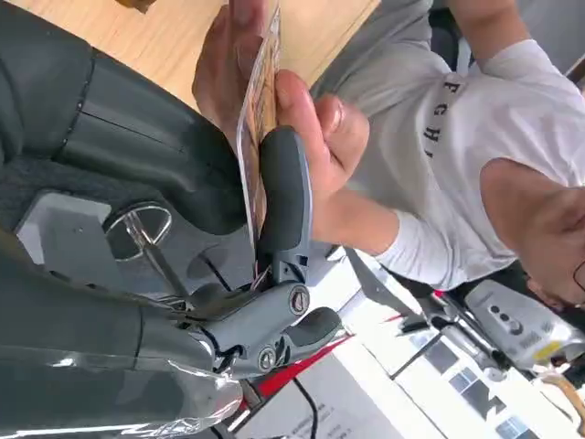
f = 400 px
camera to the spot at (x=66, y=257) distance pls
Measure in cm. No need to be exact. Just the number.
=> 123
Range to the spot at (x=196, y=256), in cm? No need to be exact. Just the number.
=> 229
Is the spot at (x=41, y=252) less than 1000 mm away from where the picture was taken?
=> No
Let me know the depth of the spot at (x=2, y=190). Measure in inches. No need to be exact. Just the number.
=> 46
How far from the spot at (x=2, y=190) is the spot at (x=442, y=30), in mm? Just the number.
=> 1328
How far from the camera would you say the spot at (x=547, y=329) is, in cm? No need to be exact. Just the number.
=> 146
